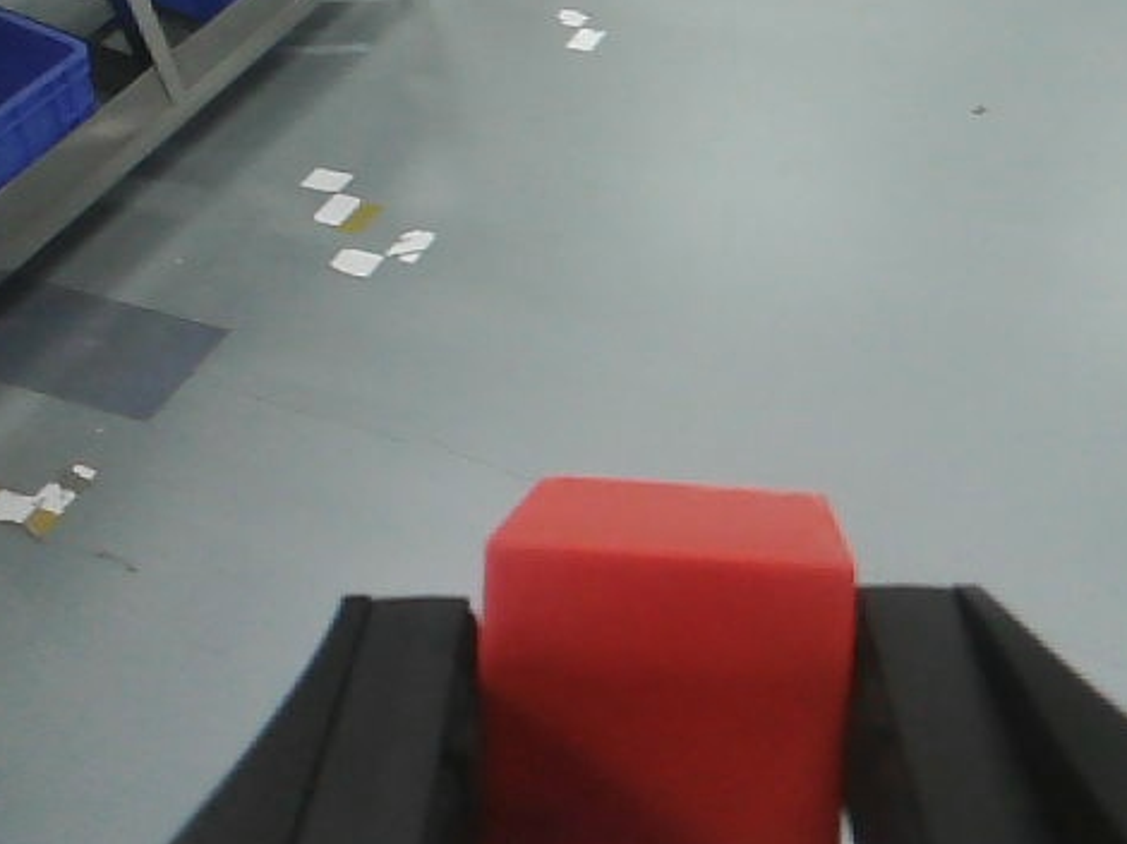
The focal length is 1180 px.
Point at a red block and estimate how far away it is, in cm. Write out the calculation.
Pixel: (665, 689)
Opposite edges: (481, 685), (844, 711)
Size in pixels = √((844 − 481)² + (711 − 685)²) = 364 px
Real size ≈ 4.1 cm
Distance from the camera = focal length × real size / size in pixels = 1180 × 4.1 / 364 = 13.3 cm
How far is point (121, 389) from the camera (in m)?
1.505
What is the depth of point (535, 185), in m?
1.717
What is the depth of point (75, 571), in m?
1.311
